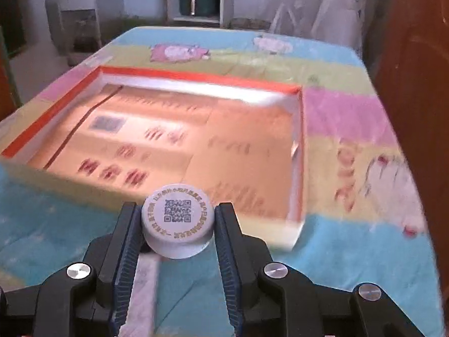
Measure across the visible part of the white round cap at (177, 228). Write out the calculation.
True size ≈ 3.1 cm
Edge pixels: (177, 183), (177, 259)
Size in the image = 259 - 183 = 76 px
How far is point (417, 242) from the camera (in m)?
0.213
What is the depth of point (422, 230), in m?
0.223
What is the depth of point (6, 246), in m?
0.235
